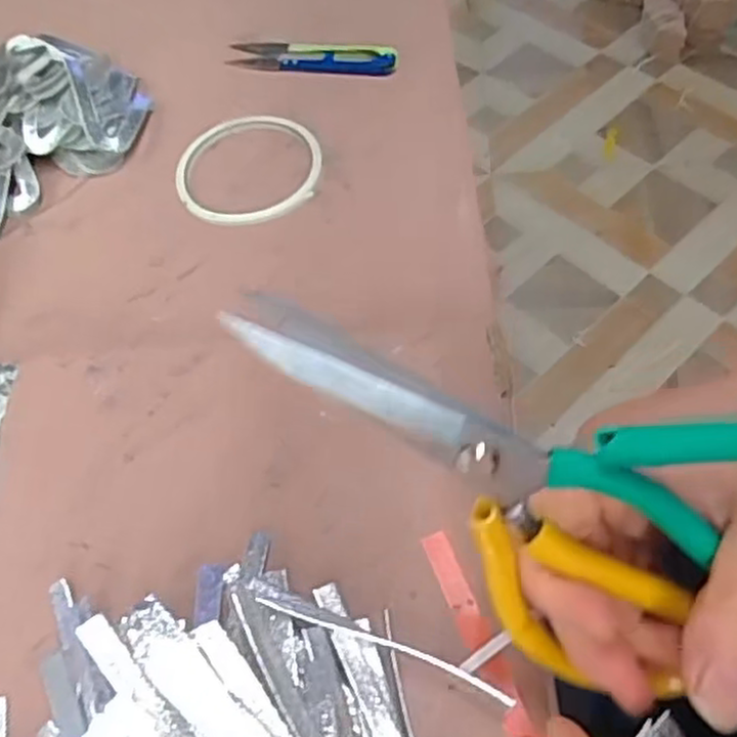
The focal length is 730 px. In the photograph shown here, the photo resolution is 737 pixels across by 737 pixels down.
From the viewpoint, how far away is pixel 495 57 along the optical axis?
159.7 cm

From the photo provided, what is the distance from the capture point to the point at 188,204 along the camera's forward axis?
438 millimetres

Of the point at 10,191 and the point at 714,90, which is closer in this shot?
the point at 10,191

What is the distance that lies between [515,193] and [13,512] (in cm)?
120.8

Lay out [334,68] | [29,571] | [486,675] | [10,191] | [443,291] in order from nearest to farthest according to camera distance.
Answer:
1. [486,675]
2. [29,571]
3. [443,291]
4. [10,191]
5. [334,68]

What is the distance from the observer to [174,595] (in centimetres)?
29.4

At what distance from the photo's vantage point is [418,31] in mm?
512

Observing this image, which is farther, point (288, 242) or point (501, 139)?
point (501, 139)

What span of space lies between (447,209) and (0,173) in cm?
27.4

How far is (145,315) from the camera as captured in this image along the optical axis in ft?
1.326

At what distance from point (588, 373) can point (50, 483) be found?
3.227 feet

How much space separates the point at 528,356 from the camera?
3.849 feet

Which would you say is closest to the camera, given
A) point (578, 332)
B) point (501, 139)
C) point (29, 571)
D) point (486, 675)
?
point (486, 675)

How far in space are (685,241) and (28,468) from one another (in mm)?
1219

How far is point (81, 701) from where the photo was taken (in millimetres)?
250

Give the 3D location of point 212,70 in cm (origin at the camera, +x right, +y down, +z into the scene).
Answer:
(-11.0, -21.1, 51.8)

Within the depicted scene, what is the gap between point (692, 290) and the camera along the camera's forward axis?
4.022 ft

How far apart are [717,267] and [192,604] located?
3.908ft

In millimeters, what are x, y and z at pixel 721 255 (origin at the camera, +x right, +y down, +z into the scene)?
(610, -196, 1267)

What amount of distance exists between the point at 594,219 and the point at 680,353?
0.298m

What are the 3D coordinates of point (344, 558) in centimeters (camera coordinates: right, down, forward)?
(-1.0, 7.7, 29.5)

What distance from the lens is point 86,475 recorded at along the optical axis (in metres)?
0.323
